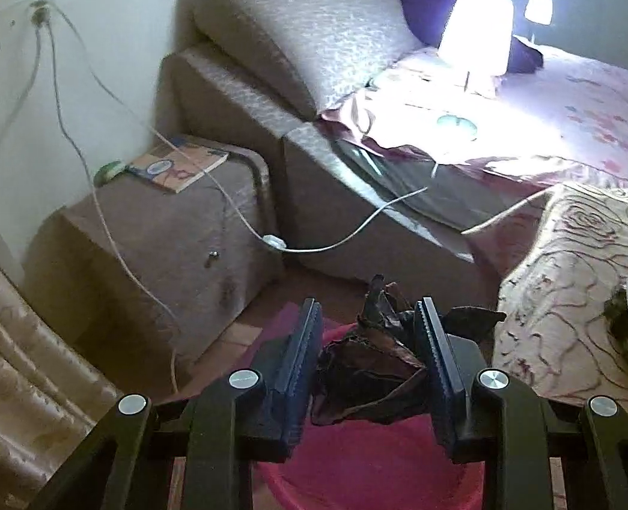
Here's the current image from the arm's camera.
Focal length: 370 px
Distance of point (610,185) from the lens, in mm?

610 millimetres or so.

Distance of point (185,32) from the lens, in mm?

909 millimetres or so.

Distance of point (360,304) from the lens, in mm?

1031 millimetres or so.

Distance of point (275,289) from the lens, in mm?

1114 millimetres or so.

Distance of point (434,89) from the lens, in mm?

1000 millimetres or so.

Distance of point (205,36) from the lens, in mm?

947 millimetres or so.

